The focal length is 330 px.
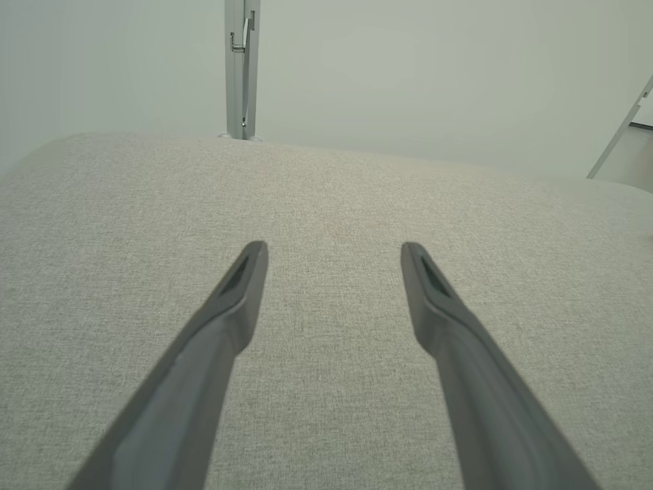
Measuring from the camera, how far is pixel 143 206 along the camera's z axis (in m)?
0.302

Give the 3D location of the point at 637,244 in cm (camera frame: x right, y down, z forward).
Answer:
(37.0, 0.0, 38.4)

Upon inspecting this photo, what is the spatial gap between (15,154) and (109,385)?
84.2 cm

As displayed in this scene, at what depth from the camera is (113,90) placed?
65.6 centimetres

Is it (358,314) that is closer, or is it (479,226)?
(358,314)

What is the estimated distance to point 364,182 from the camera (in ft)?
1.291

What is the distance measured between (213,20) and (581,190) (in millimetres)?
701

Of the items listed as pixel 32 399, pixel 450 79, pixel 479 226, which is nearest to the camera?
pixel 32 399

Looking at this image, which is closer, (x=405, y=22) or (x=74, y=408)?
(x=74, y=408)

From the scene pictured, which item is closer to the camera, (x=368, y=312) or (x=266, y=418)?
(x=266, y=418)

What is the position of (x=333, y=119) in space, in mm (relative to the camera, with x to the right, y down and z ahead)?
(17, -290, 754)

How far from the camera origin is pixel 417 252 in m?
0.098

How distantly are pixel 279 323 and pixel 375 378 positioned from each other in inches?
2.87

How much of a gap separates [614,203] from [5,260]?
729 millimetres

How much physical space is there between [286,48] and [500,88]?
1.582 ft

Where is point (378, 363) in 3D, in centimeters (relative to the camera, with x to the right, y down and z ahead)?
(3.5, 7.8, 22.3)

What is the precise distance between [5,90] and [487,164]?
1100 mm

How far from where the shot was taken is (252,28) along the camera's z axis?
621 mm

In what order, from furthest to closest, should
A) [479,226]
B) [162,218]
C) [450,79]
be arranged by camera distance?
[450,79]
[479,226]
[162,218]

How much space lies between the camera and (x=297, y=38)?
2.120ft

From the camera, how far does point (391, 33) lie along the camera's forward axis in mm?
650

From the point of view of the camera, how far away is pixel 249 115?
73.1 centimetres

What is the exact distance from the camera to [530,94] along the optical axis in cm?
73.9
